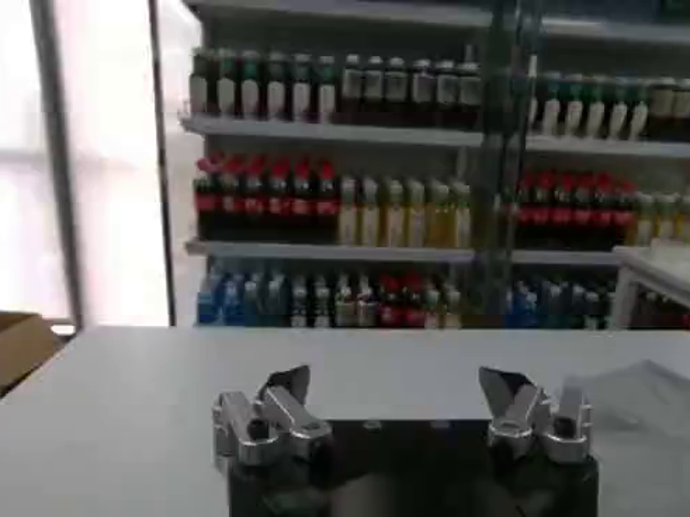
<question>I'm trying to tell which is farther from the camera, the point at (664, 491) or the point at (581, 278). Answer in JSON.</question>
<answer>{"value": "point at (581, 278)"}</answer>
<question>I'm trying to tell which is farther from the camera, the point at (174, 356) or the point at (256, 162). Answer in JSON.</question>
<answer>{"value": "point at (256, 162)"}</answer>
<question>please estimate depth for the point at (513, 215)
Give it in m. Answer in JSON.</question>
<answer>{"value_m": 1.31}</answer>
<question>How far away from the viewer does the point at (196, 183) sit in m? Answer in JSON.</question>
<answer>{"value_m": 1.42}</answer>
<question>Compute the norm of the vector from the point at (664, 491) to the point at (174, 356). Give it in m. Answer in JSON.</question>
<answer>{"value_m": 0.56}</answer>
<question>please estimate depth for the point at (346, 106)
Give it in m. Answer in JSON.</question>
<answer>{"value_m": 1.40}</answer>
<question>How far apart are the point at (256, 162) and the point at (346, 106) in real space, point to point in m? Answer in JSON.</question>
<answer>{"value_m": 0.34}</answer>
